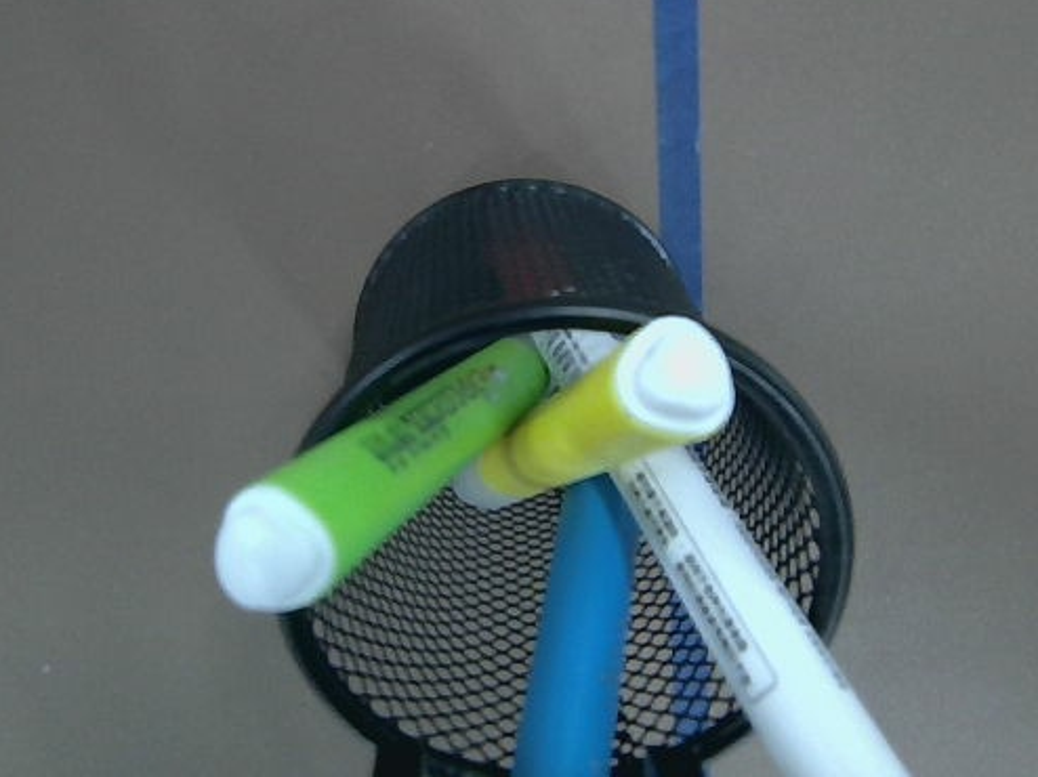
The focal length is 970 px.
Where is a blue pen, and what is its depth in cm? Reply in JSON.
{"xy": [576, 620], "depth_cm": 15.4}
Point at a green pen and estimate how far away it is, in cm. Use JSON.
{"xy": [387, 475], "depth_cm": 12.9}
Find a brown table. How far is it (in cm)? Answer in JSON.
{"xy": [95, 40], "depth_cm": 21.8}
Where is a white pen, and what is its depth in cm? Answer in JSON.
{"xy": [742, 641], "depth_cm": 14.3}
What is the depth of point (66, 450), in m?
0.25
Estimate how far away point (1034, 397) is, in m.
0.24
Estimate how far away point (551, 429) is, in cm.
14.6
